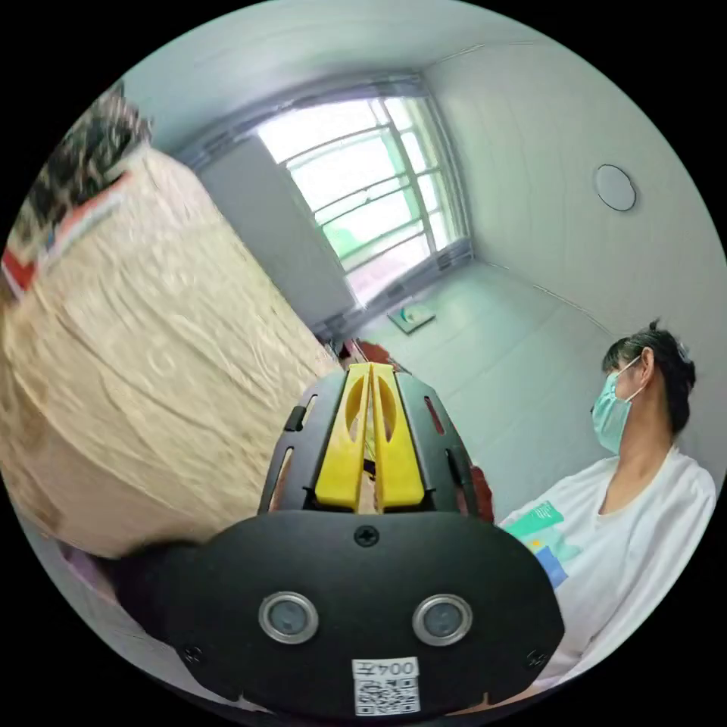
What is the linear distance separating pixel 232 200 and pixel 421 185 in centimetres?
313.0

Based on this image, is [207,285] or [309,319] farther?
[309,319]

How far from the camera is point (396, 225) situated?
3.281 metres

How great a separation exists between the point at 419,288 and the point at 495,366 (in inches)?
87.97

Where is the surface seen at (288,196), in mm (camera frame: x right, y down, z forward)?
(-1069, -2332, 2189)

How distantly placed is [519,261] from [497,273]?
1.786 ft

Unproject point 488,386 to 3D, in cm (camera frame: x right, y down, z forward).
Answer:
(146.8, 20.9, 233.5)

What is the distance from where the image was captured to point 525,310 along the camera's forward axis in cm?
275.2

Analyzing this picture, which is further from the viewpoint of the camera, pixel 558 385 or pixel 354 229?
pixel 354 229

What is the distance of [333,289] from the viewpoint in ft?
11.153

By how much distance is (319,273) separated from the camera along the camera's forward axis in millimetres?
3114

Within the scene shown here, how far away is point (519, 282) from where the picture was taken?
10.310 ft

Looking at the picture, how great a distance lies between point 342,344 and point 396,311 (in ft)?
3.890

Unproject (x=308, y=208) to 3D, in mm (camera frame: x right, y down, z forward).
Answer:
(-835, -2255, 2417)

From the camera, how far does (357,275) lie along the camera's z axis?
358.3cm

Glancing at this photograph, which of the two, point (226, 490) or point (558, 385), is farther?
point (558, 385)

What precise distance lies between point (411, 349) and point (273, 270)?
2.396 metres

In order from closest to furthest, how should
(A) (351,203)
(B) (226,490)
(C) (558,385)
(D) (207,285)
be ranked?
1. (B) (226,490)
2. (D) (207,285)
3. (C) (558,385)
4. (A) (351,203)

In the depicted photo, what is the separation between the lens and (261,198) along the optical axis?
203.9 centimetres

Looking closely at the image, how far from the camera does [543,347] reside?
2.286 m

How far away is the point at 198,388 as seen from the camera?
0.416 metres

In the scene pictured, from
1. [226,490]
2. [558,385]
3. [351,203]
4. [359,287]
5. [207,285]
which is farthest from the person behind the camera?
[359,287]

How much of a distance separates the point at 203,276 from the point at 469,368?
2.797m
